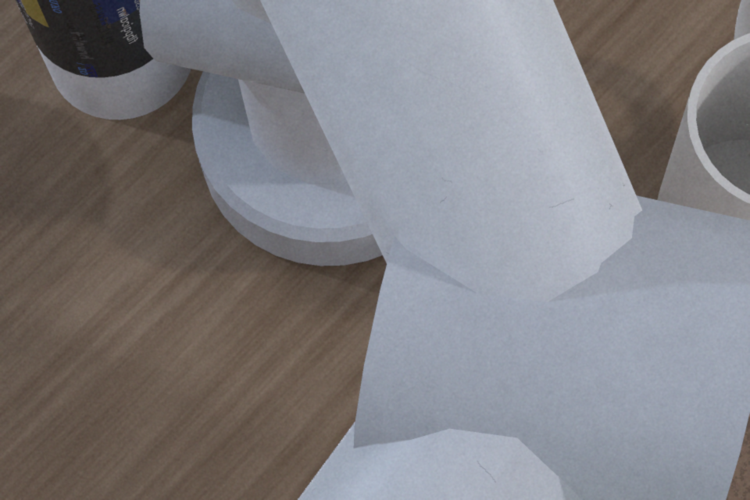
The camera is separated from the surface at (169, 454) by 68.5cm.
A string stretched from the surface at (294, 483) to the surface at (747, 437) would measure 17.0cm.
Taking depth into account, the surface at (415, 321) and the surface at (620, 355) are 4.7cm apart.
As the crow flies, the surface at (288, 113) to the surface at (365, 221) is 6.8cm.
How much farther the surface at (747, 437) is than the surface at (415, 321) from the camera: 26.6cm.
